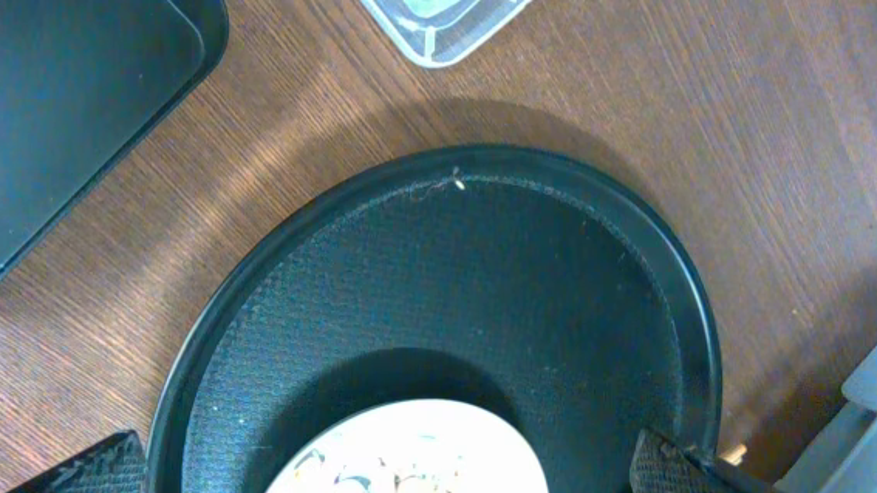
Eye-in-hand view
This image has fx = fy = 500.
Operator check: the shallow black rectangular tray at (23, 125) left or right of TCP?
Left
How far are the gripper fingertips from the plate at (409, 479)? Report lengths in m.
0.210 metres
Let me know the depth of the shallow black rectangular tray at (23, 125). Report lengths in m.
0.209 metres
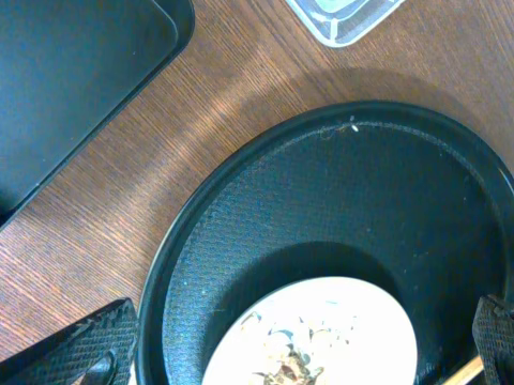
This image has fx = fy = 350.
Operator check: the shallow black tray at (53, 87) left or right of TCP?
Left
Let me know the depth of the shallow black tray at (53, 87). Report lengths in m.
0.209 metres
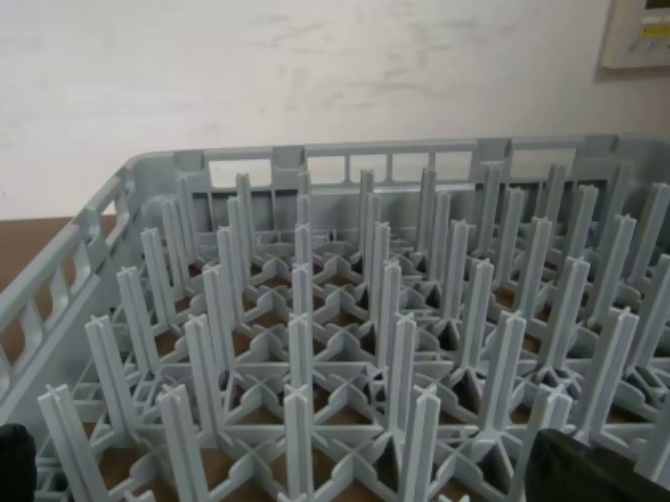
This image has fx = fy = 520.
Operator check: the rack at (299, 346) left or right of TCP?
Right
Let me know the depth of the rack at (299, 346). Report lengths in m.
0.269 metres
